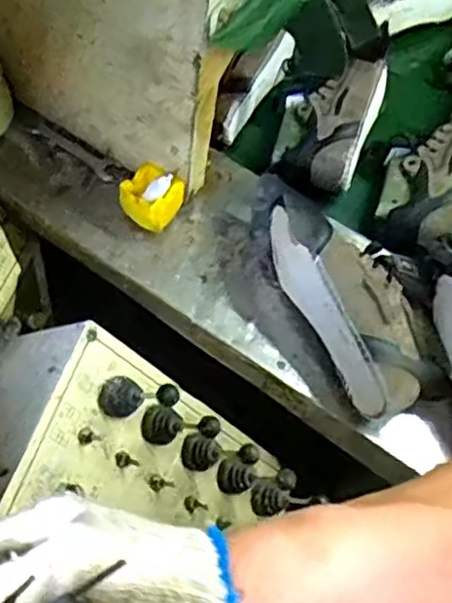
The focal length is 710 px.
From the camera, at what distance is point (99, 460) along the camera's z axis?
0.670 m

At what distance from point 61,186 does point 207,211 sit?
0.190 m

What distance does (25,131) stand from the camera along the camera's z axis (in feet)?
3.027

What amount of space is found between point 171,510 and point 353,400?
0.229 metres

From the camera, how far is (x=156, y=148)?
32.64 inches

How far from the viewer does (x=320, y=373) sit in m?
0.811

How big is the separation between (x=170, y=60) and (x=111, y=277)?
279mm

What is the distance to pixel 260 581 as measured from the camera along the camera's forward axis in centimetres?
31.7

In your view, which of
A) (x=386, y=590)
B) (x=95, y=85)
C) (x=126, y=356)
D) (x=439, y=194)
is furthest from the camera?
(x=439, y=194)

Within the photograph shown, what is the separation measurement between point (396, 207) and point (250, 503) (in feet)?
1.354

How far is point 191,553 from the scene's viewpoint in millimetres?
311

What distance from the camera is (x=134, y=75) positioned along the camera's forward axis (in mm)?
748

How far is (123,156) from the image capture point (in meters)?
0.896

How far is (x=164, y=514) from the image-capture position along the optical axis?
716mm

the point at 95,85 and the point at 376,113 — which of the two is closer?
the point at 95,85

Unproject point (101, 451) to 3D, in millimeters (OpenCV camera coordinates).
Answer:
(-119, 142, 672)

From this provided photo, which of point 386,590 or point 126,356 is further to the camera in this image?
point 126,356

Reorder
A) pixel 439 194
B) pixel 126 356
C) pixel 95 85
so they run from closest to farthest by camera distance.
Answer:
pixel 126 356, pixel 95 85, pixel 439 194

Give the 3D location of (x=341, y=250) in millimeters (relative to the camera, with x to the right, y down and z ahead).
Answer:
(125, -56, 772)

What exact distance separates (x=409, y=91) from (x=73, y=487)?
819 millimetres

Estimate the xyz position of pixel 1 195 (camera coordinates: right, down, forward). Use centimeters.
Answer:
(-28.5, -13.5, 87.4)

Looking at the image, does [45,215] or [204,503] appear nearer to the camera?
[204,503]

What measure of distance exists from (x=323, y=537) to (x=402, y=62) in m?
0.933
